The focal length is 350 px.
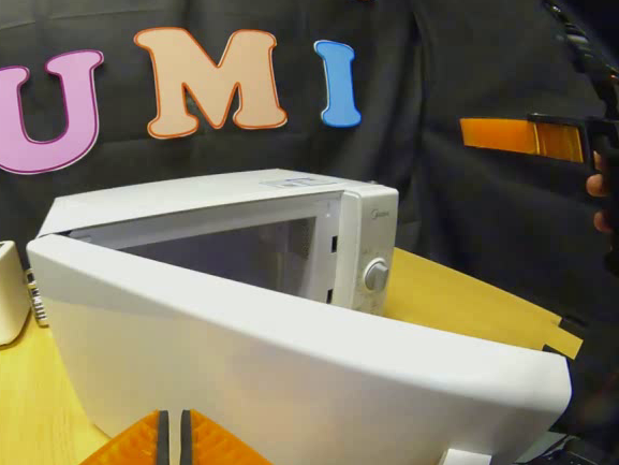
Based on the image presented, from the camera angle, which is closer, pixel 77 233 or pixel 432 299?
pixel 77 233

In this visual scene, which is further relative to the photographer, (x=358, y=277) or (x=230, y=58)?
(x=230, y=58)

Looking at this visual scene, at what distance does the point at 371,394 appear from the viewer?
0.374ft

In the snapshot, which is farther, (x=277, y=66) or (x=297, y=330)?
(x=277, y=66)

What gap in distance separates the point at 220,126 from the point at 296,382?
695mm

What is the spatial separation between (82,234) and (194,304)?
15.2 centimetres

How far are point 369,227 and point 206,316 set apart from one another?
291 millimetres

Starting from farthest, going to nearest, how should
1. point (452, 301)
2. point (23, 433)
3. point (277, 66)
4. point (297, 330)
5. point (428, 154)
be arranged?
point (428, 154), point (277, 66), point (452, 301), point (23, 433), point (297, 330)

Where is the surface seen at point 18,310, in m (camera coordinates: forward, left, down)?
(0.406, 0.477, 0.146)

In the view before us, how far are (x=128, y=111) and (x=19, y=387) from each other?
2.013 feet

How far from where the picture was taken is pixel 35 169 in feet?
1.69

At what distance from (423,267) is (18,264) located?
0.86m

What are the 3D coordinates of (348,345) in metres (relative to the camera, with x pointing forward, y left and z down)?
(0.121, -0.017, 0.045)

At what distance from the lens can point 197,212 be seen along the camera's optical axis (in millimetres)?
291

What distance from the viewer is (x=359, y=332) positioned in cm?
12.9

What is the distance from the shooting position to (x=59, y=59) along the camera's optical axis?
484mm

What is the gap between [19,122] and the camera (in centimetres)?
47.6

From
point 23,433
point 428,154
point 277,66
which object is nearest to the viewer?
point 23,433

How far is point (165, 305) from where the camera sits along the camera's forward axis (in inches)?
5.57

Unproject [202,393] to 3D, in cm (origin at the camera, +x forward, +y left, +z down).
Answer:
(14.9, 4.9, 9.2)

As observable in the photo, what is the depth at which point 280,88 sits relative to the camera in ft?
2.52

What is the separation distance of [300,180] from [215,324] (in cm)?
32.7

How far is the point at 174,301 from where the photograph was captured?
0.461ft
